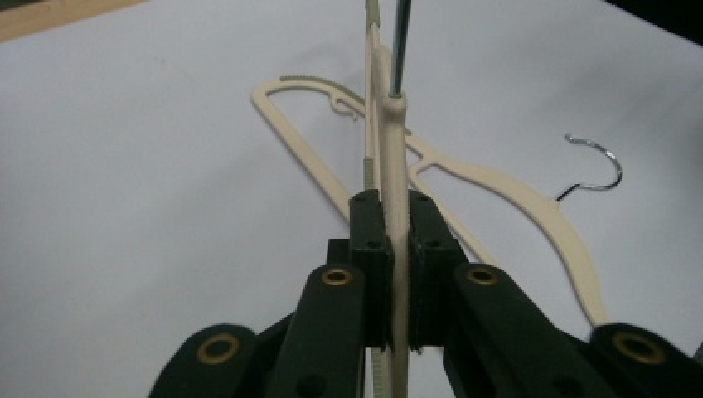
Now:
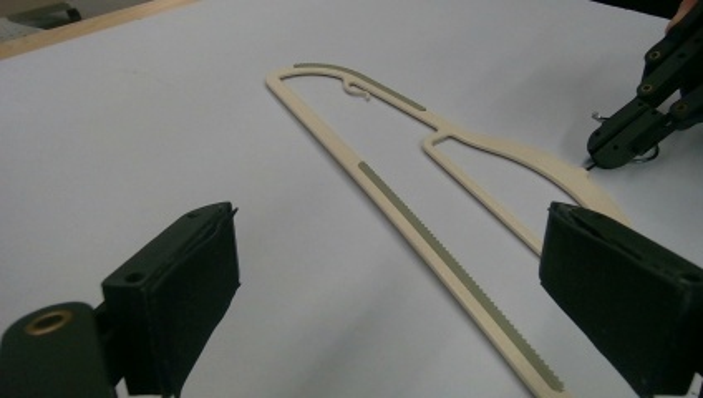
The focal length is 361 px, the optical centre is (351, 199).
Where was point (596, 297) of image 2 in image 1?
on the gripper
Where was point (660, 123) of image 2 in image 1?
moved
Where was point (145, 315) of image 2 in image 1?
on the gripper
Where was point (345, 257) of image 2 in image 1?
hidden
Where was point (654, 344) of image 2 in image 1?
on the gripper
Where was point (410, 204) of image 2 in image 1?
hidden
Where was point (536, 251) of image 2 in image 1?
hidden
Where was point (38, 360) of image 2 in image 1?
on the gripper
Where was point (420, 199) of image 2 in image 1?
hidden
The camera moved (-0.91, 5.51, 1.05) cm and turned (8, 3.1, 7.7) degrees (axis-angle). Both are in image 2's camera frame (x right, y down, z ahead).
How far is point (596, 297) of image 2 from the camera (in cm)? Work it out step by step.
In image 1: it moves with the camera, so can't triangulate
Depth ≈ 7.8 cm
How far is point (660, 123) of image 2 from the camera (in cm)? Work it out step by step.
In image 1: it moved, so can't triangulate
Depth ≈ 20.9 cm
